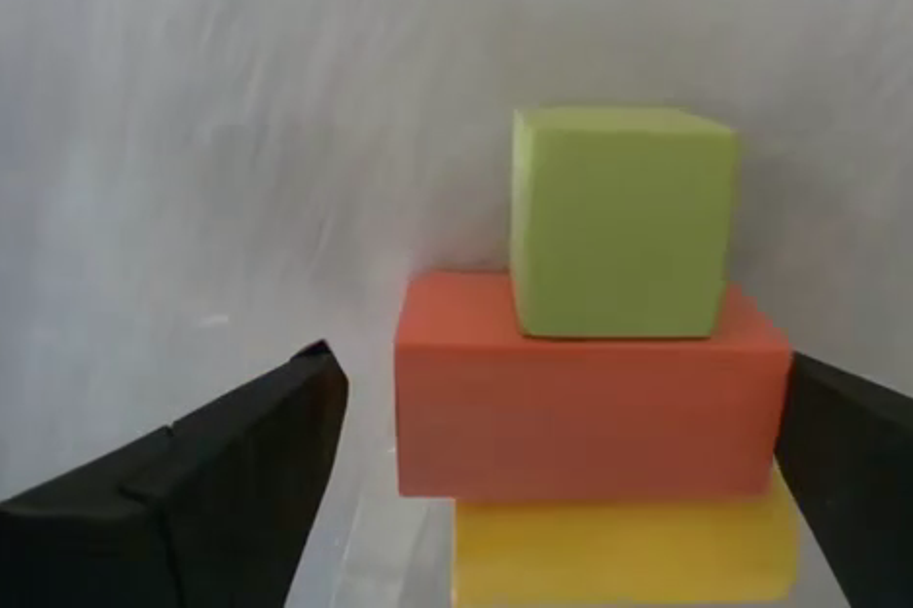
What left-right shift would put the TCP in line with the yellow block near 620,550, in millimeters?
9 millimeters right

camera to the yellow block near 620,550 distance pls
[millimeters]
about 100 millimeters

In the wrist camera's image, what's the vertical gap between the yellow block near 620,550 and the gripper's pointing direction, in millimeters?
21 millimeters down

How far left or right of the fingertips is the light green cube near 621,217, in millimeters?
7 millimeters right

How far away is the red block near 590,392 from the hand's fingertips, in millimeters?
about 17 millimeters

